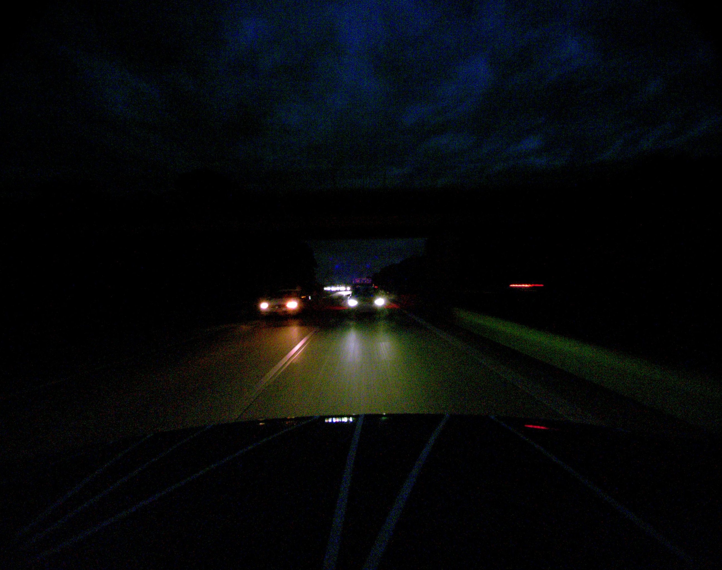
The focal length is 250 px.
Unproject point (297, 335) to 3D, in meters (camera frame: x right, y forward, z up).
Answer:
(-2.21, 8.61, -1.62)

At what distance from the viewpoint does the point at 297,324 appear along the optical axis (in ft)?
36.4

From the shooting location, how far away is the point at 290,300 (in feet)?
44.0

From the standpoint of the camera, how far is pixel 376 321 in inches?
437

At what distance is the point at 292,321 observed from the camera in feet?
41.0

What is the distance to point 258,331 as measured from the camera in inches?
384

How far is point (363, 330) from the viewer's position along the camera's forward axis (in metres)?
9.11

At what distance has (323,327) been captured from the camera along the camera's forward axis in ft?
33.4

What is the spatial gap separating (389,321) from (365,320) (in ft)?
3.73

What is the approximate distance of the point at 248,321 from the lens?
41.4 ft

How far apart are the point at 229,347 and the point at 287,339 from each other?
5.31ft

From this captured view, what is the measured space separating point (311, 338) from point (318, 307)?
465 inches

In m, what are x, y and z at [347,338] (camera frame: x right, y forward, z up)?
(-0.47, 7.92, -1.58)

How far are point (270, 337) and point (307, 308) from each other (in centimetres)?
670

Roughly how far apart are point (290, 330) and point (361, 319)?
3392 millimetres

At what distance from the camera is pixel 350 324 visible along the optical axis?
416 inches

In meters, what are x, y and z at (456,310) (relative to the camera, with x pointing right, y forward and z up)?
(3.44, 9.22, -0.82)

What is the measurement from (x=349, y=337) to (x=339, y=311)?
8092 millimetres
